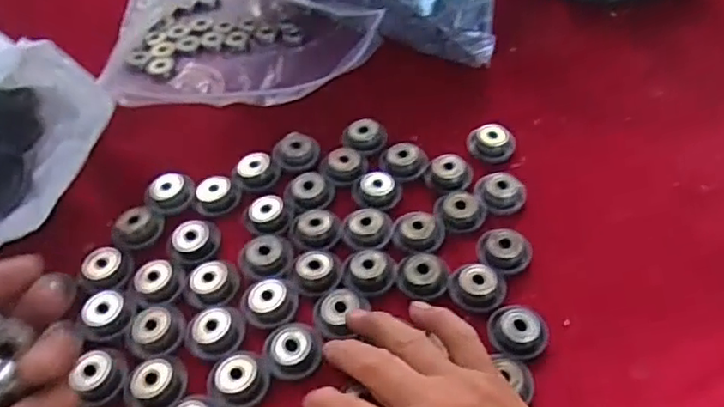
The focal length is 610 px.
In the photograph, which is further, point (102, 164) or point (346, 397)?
point (102, 164)

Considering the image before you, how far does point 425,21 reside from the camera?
506 millimetres

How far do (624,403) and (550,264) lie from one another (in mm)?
98

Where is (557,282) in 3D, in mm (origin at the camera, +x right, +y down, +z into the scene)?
(124, 50, 390)

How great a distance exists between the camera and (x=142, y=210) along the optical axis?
16.47 inches

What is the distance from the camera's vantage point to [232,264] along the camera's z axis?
0.393 meters

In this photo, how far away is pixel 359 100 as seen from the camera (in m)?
0.502

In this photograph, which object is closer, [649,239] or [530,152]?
[649,239]

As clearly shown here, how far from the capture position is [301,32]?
562mm

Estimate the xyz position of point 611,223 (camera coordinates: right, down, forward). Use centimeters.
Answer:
(17.0, 1.4, 42.0)

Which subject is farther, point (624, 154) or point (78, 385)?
point (624, 154)

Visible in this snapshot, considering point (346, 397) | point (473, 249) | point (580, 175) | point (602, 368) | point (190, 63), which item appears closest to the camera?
point (346, 397)

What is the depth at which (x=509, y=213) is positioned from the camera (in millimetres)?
427

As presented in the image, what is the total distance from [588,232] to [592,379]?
0.111m

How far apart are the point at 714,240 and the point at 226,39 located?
42.2cm

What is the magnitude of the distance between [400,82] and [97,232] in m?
0.263

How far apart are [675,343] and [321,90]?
31.7 cm

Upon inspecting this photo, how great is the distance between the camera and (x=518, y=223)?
1.391 feet

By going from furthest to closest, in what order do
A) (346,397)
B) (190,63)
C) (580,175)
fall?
(190,63) → (580,175) → (346,397)

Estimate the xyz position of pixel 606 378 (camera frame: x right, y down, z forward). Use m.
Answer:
(0.137, 0.098, 0.344)

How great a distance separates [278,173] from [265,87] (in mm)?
105

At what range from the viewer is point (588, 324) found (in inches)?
14.55

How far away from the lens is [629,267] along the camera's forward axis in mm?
398
